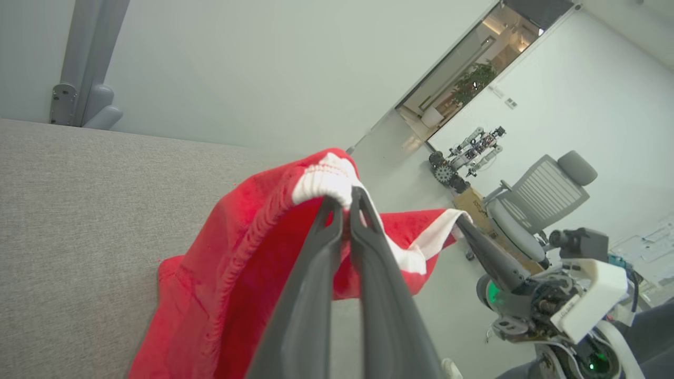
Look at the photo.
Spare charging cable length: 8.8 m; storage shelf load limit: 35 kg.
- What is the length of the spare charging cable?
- The spare charging cable is 8.8 m long.
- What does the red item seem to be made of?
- It seems to be made of soft, plush fabric.
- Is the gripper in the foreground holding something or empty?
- Holding something
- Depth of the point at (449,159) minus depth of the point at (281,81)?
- Around 2253mm deeper.
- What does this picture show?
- A dark gripper holds a red fabric item with white trim beside a grey surface, while another robotic arm, an office chair and a wheeled machine are visible in a bright room.
